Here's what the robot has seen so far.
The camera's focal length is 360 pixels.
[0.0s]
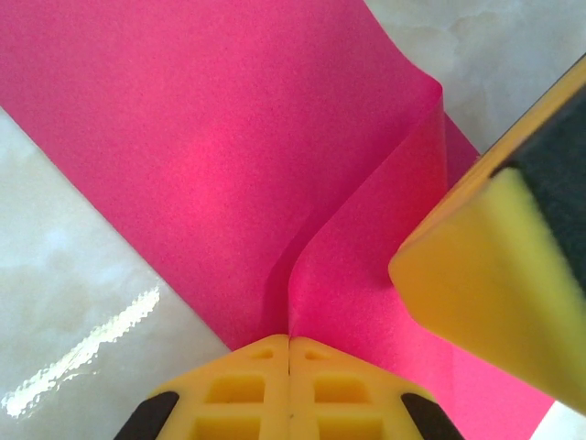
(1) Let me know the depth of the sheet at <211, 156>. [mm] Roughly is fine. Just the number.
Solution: 95
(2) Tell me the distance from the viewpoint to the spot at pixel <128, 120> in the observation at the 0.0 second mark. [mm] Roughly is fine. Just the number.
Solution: 90
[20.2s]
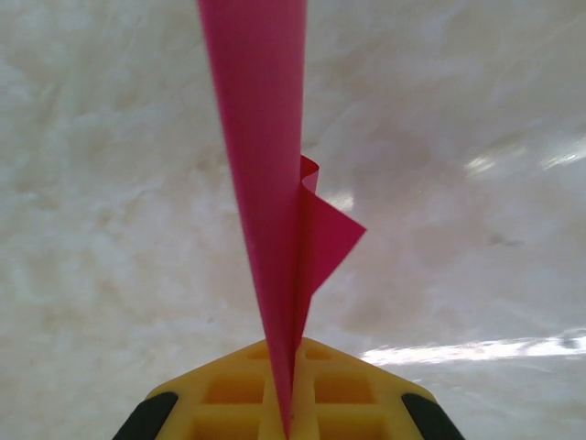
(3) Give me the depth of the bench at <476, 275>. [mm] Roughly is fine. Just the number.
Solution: 180
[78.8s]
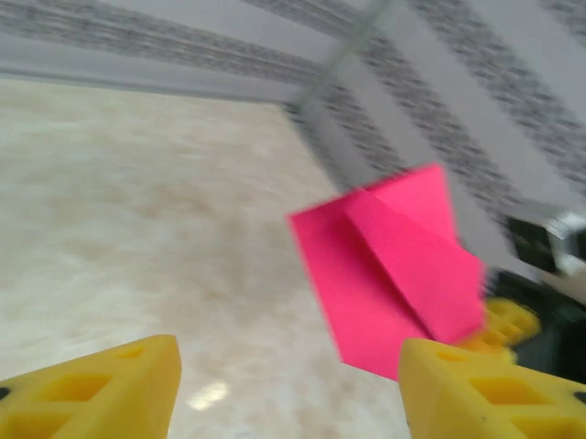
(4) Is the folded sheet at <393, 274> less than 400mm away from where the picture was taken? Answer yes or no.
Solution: yes
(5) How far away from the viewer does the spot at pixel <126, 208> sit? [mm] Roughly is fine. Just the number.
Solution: 424
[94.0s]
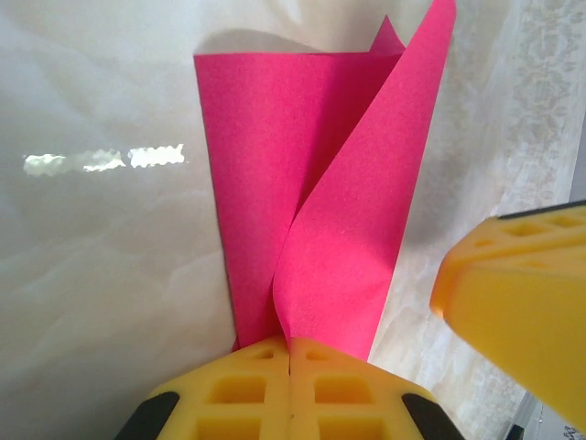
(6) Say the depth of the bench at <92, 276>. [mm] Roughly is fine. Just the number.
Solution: 58
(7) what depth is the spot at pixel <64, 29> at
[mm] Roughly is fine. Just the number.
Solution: 49
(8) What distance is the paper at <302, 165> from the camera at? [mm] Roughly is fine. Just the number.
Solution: 86
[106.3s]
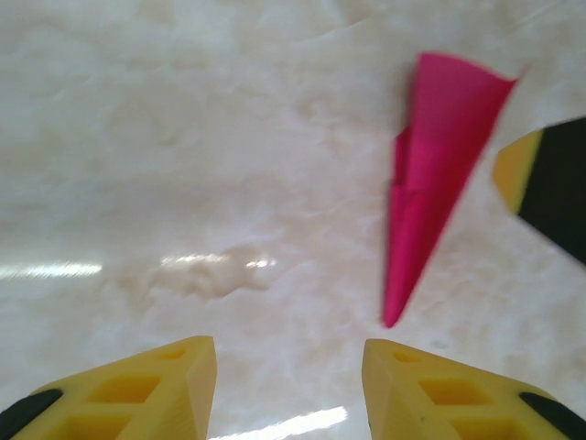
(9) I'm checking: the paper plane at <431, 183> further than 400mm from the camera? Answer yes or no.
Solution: no
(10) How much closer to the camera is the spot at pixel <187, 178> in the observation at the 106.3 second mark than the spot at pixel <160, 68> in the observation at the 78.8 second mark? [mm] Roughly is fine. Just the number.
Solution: 370
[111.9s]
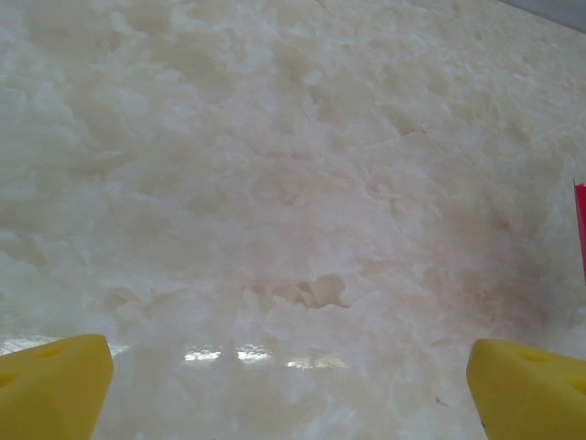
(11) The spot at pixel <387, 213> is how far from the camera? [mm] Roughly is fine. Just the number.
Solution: 325
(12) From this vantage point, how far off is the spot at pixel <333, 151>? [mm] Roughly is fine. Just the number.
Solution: 327
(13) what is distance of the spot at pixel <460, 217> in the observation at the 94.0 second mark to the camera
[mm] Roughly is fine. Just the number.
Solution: 173
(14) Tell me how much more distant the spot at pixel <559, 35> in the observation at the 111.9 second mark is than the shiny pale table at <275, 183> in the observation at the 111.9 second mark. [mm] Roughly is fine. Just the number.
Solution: 218
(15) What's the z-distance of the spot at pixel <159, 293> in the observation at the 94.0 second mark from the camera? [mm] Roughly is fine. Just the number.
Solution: 66
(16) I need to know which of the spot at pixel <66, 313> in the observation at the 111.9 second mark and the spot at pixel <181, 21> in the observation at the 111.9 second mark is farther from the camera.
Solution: spot at pixel <181, 21> in the observation at the 111.9 second mark
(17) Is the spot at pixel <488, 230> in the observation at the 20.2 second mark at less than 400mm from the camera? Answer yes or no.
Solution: yes
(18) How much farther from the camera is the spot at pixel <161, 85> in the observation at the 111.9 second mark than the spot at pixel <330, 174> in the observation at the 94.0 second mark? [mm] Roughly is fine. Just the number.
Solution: 201
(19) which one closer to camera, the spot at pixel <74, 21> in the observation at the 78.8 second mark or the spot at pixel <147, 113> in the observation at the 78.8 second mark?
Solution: spot at pixel <74, 21> in the observation at the 78.8 second mark
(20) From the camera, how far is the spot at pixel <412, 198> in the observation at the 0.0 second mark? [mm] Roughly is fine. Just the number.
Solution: 107
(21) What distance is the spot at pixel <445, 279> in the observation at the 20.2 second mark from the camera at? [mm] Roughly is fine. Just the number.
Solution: 186
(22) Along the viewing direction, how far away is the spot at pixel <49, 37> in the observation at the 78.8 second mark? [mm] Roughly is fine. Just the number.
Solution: 440
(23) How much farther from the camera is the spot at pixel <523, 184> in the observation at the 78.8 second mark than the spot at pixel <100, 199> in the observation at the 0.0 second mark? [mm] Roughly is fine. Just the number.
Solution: 544
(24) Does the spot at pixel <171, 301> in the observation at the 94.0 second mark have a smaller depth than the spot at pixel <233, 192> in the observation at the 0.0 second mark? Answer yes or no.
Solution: yes
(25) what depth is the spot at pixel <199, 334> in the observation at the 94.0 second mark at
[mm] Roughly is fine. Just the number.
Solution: 75
